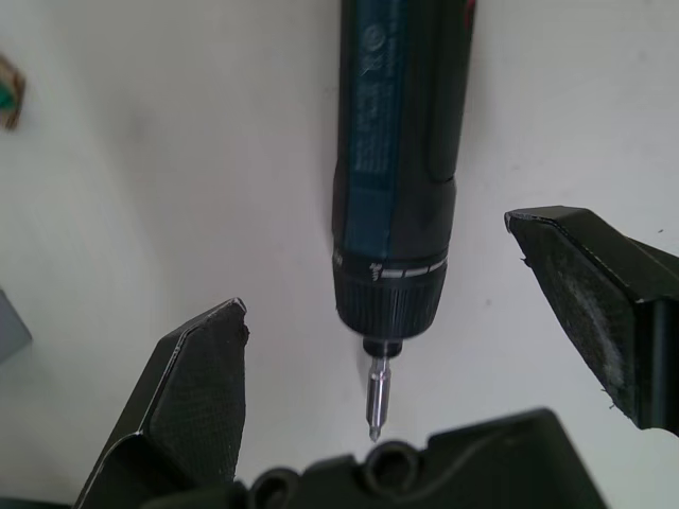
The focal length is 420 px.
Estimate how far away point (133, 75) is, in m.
0.153
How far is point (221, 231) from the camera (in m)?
0.170
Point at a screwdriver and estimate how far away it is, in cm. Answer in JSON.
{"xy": [404, 60], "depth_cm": 10.7}
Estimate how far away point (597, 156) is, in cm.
12.8
